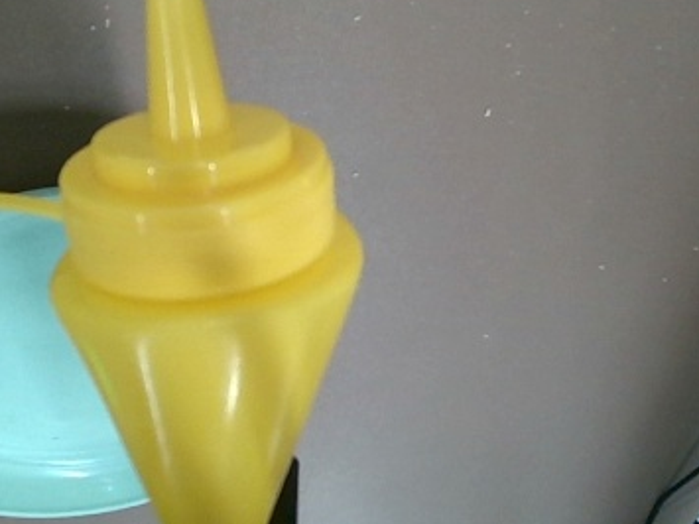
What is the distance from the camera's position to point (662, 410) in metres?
0.553

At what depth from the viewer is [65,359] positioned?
13.25 inches

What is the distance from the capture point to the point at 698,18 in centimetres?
33.2

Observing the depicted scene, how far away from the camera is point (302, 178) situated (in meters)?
0.112

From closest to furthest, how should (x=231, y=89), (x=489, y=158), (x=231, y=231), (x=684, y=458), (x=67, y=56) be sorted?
(x=231, y=231) → (x=67, y=56) → (x=231, y=89) → (x=489, y=158) → (x=684, y=458)

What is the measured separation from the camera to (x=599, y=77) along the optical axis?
336 mm

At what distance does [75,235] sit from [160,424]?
32mm

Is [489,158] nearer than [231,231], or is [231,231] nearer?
[231,231]

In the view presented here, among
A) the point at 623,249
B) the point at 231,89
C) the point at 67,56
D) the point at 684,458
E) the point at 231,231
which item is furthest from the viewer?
the point at 684,458

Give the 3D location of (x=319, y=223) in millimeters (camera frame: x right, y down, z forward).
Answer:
(-5, -6, 117)

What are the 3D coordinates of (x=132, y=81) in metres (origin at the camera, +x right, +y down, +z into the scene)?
(-0.078, -0.065, 0.268)

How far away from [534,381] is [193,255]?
1.299ft

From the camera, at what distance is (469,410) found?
47.6cm

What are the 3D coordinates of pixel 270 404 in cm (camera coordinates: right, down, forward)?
(-1.2, 2.2, 12.0)

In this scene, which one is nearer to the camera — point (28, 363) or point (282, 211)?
point (282, 211)

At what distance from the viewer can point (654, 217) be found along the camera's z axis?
41.0 centimetres

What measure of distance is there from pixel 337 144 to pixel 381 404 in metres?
0.185

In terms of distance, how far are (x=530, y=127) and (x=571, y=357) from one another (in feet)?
0.602

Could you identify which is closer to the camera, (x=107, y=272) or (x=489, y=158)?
(x=107, y=272)

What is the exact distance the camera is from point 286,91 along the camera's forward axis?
0.292 meters

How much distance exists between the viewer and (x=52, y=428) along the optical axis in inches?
14.18

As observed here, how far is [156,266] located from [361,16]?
0.641 feet
